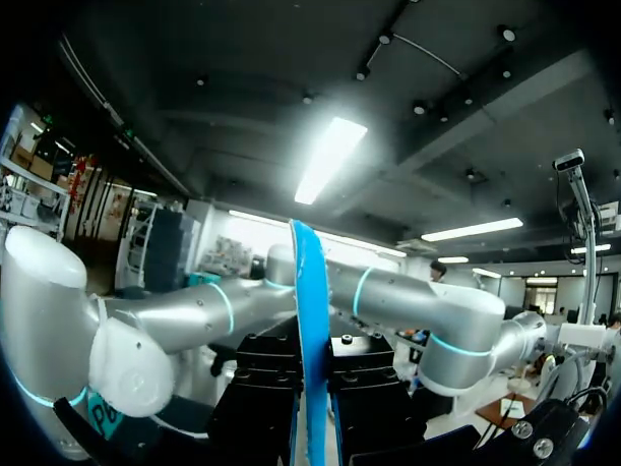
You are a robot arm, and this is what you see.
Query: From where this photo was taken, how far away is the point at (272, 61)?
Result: 1.64 m
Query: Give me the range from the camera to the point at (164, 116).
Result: 2.43 m
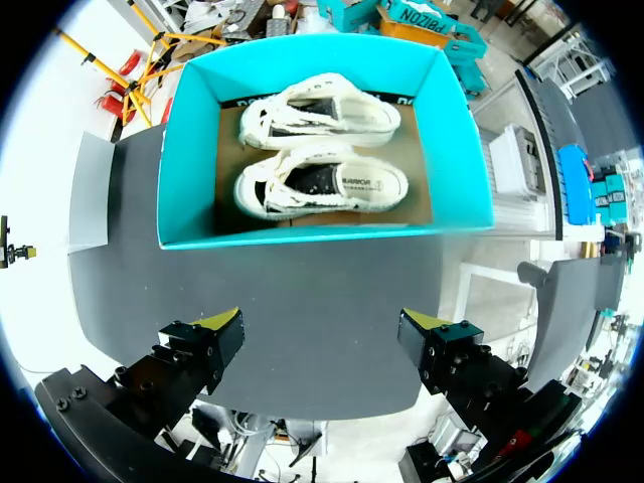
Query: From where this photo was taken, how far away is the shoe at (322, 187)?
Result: 0.27 m
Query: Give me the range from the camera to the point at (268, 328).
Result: 0.35 m
